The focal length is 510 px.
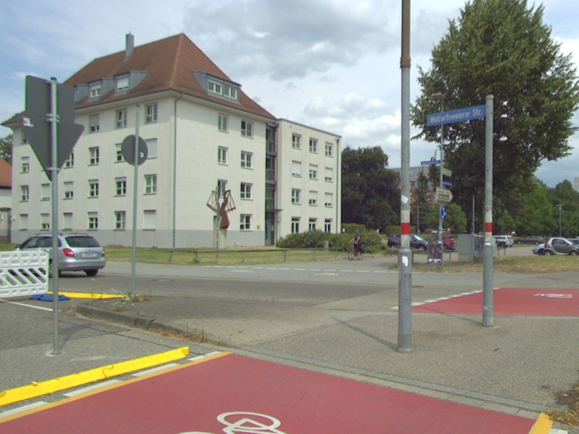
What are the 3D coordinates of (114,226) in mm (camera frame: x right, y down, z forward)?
(-14147, 754, 44216)

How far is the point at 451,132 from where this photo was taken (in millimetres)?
22848

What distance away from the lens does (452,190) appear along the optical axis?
2323cm

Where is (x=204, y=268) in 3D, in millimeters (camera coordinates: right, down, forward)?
(-3632, 2211, 23115)

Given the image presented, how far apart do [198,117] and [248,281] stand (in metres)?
27.4

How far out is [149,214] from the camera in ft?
136

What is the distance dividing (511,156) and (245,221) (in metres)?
28.4

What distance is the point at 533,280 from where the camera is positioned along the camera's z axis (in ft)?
53.7

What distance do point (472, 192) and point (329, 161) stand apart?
34368 mm

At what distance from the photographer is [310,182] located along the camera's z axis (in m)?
53.7

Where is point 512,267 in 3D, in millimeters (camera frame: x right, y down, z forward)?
(9945, 2180, 21898)

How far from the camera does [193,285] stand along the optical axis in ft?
50.0

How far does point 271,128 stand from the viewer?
50083 mm

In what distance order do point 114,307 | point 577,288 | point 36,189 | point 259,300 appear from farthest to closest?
point 36,189
point 577,288
point 259,300
point 114,307

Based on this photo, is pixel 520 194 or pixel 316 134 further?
pixel 316 134

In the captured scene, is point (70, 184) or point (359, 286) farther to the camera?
point (70, 184)

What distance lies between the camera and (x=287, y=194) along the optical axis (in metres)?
50.8

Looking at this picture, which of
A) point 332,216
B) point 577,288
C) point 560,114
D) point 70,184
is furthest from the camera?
point 332,216

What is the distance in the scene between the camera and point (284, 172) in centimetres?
5051

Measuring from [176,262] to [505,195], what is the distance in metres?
16.2

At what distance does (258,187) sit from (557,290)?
1413 inches

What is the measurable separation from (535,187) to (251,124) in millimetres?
30366

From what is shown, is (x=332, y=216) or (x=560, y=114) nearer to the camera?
(x=560, y=114)
